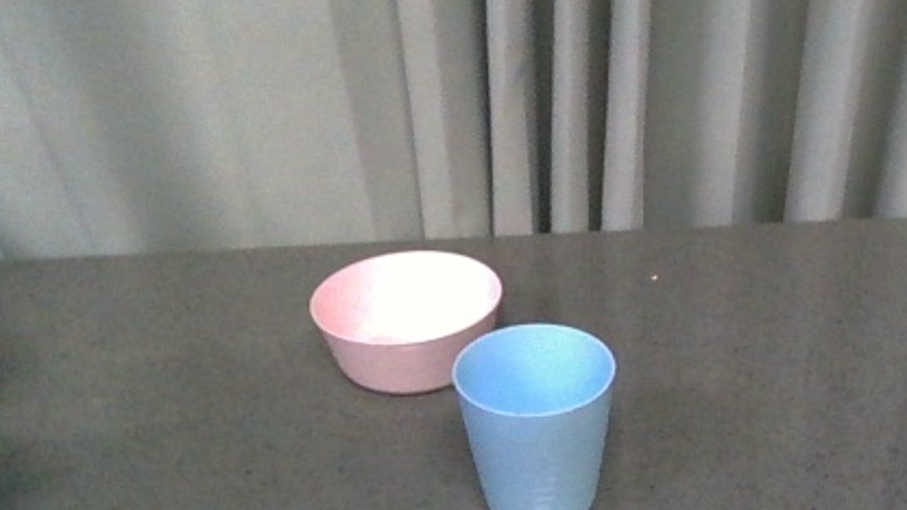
Do you know how wide the pink bowl is? Answer in a sentence. Answer: To fit around the pink bowl, the fingers should spread 113 mm.
How far from the camera would you say the pink bowl is? Answer in a sentence. Answer: Seen from the camera, the pink bowl lies at a depth of 596 mm.
quick check: the blue cup or the grey table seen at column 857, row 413 closer to cam? Answer in a sentence. Answer: From the camera's viewpoint, the closer of the blue cup and the grey table is the blue cup.
